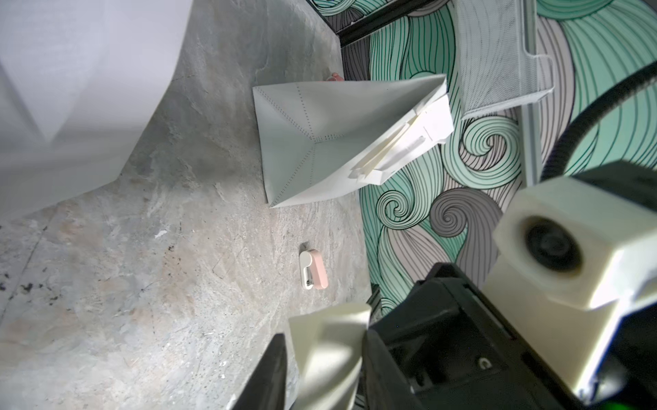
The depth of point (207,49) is 286 mm.
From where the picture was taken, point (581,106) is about 495 mm away.
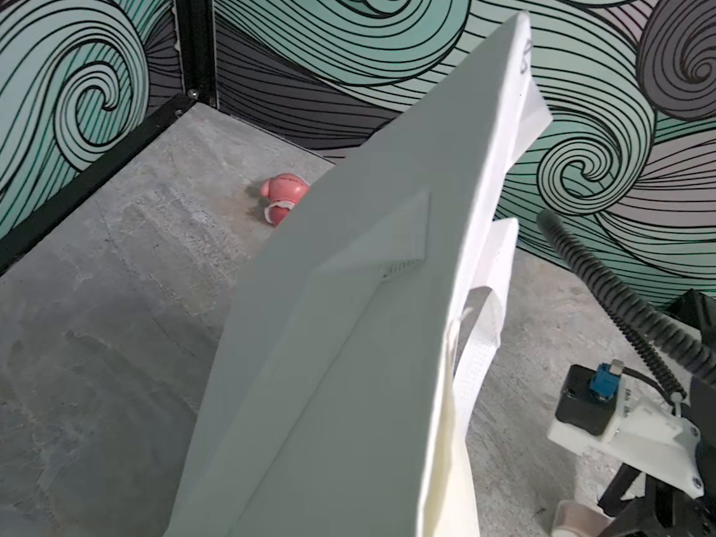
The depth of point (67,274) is 391 mm.
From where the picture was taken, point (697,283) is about 564 mm away.
